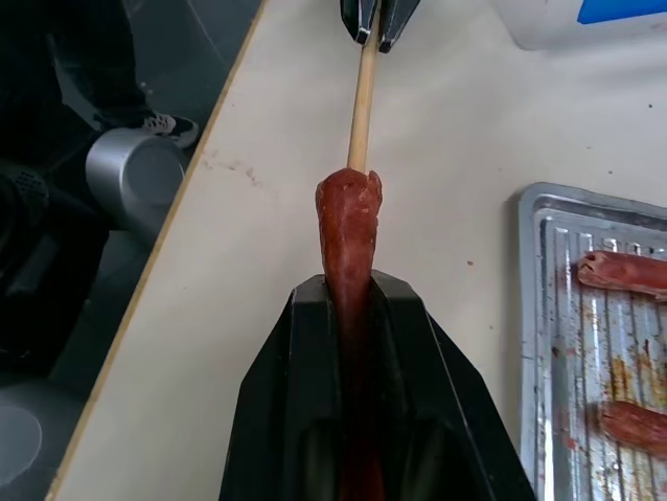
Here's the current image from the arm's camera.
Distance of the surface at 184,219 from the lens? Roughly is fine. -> Along the camera's viewing axis, the surface at 184,219 is 20 cm out.
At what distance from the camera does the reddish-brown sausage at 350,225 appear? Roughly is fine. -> The distance from the camera to the reddish-brown sausage at 350,225 is 9 cm.
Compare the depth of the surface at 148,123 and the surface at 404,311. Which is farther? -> Of the pair the surface at 148,123 and the surface at 404,311, the one farther out is the surface at 148,123.
